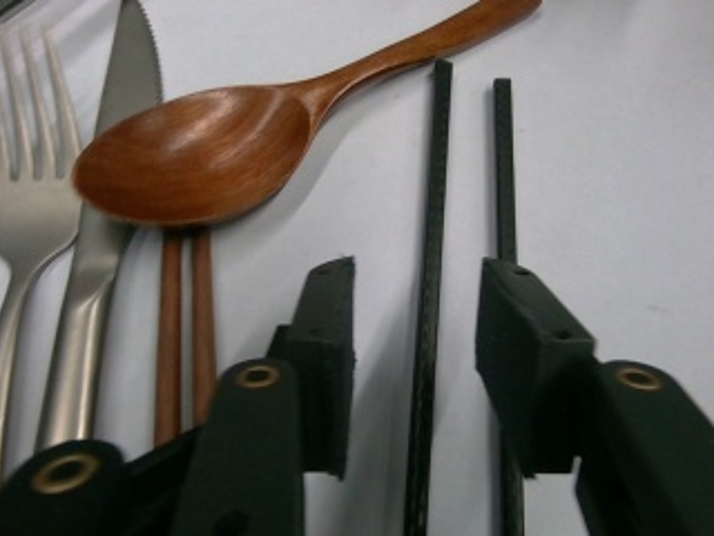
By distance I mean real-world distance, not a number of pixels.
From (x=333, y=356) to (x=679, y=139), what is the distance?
0.549ft

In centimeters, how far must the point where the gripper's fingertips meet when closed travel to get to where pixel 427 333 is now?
1.9

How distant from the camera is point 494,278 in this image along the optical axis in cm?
9.1

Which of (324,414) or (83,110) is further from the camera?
(83,110)

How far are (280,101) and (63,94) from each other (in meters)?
0.072

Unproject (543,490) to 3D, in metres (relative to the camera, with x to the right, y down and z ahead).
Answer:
(0.045, 0.054, 0.115)

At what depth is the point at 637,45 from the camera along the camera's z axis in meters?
0.193

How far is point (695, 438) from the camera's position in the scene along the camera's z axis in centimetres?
5.4

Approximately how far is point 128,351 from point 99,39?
0.114 m

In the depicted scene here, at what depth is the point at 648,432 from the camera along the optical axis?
0.056 m

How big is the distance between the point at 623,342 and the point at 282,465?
11.6 cm

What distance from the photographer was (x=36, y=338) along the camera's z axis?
0.120 m

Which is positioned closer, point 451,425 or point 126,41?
point 451,425

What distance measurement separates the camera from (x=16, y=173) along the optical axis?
14.1cm

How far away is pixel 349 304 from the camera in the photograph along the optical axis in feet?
0.299

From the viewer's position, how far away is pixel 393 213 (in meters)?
0.147

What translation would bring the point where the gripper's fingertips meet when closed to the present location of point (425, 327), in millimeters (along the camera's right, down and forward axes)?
(4, 8, 16)

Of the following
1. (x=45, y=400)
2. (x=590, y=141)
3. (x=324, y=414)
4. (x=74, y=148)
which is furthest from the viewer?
(x=590, y=141)

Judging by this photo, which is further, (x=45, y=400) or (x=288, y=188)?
(x=288, y=188)

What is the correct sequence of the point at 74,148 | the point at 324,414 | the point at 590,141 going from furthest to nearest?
1. the point at 590,141
2. the point at 74,148
3. the point at 324,414

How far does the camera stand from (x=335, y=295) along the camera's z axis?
0.285 ft

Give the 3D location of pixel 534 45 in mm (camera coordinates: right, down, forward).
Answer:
(70, -88, 188)

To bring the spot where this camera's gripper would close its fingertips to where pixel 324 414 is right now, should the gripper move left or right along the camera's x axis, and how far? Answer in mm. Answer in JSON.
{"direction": "left", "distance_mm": 19}

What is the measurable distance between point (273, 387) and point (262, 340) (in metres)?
0.062

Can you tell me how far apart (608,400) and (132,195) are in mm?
113

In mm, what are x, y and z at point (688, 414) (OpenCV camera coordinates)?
(41, 18, 59)

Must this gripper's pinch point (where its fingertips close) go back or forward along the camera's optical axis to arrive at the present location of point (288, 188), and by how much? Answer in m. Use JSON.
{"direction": "forward", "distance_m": 0.035}
